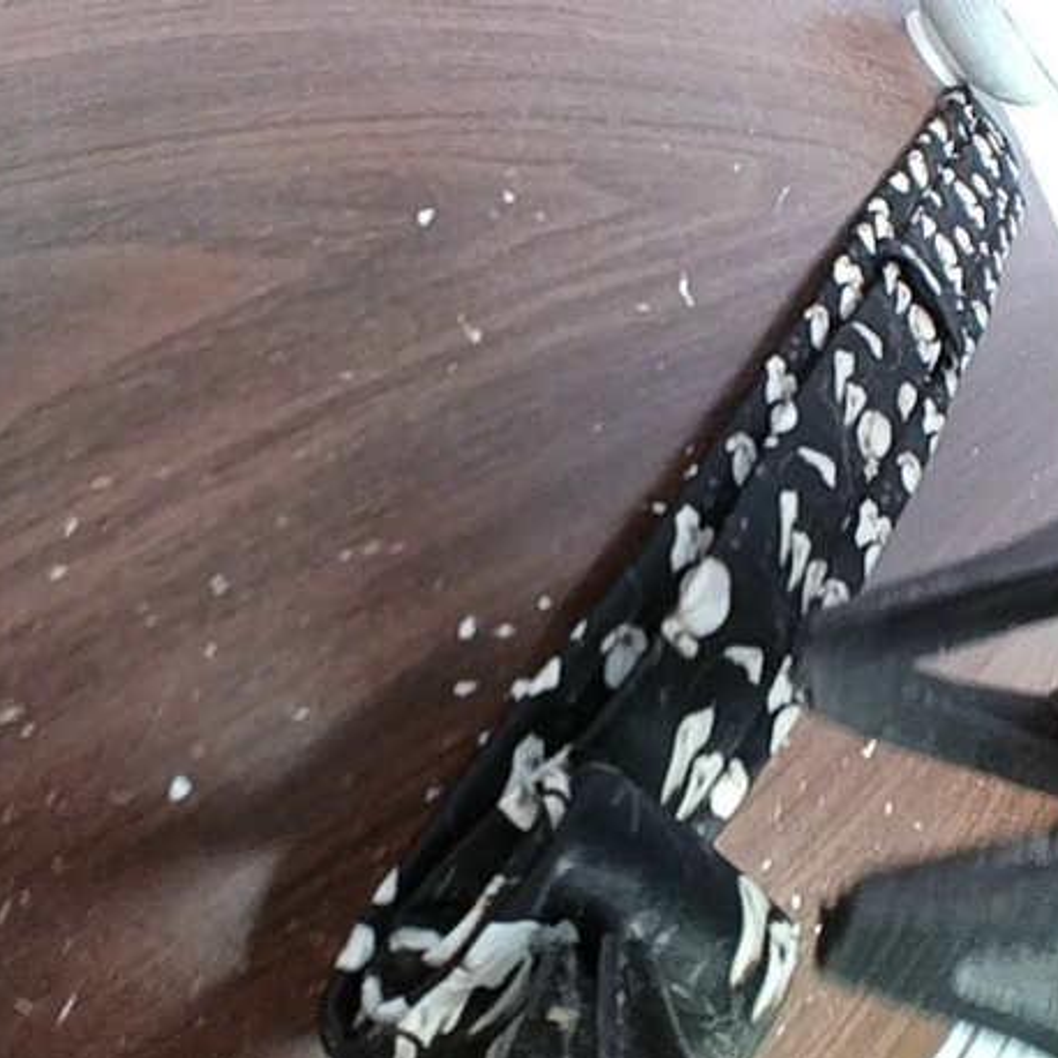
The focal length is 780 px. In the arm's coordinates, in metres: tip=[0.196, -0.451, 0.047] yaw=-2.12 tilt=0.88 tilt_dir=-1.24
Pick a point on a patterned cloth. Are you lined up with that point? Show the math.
Patterned cloth: at (668, 691)
Spot straight below the gripper: (465, 918)
Offset right in the image ≈ 0.034 m
Offset up in the image ≈ 0.041 m
Image right, in the arm's axes = (cos(yaw), sin(yaw)) = (cos(-2.12), sin(-2.12)) = (-0.522, -0.853)
Image up, in the arm's axes = (-sin(yaw), cos(yaw)) = (0.853, -0.522)
Move = offset right * image right + offset up * image up = 0.034 * (-0.522, -0.853) + 0.041 * (0.853, -0.522) = (0.017, -0.050) m
Target = tip + move = (0.196, -0.451) + (0.017, -0.050) = (0.213, -0.501) m
Length of the move = sqrt(0.017^2 + (-0.050)^2) = 0.053 m
Lined up (within 0.02 m)? 0.053 >= 0.02, so no
